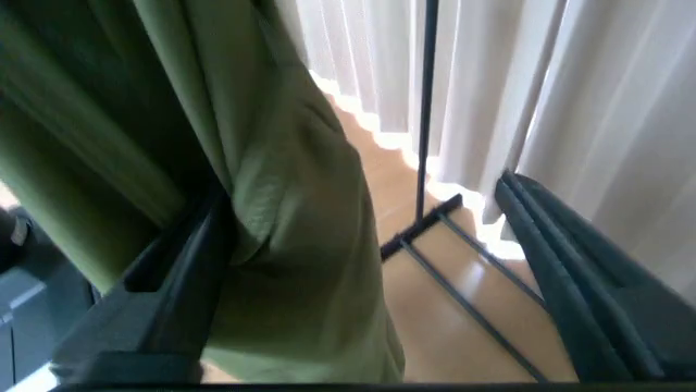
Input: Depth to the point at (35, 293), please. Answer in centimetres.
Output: 31cm
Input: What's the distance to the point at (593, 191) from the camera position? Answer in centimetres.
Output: 76cm
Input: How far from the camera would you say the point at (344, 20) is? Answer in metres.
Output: 1.04m
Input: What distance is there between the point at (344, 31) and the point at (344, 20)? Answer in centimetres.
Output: 4cm
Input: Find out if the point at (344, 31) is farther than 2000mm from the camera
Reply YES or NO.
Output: NO
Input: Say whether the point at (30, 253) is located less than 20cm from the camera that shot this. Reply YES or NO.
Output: NO
